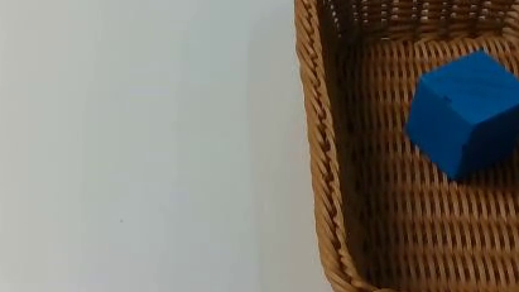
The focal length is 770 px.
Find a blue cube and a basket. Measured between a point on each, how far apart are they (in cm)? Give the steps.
Blue cube: at (471, 108), depth ~ 45.8 cm
Basket: at (429, 253), depth ~ 45.8 cm
Gap in the image plane ~ 8.9 cm
Depth gap = 45.8 - 45.8 = 0.0 cm
Straight-line distance = sqrt(gap in the image plane**2 + depth gap**2) = sqrt(8.9**2 + 0.0**2) = 8.9 cm
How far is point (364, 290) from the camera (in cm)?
38.3
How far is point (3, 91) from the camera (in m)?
0.58
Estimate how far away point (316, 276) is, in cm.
46.2
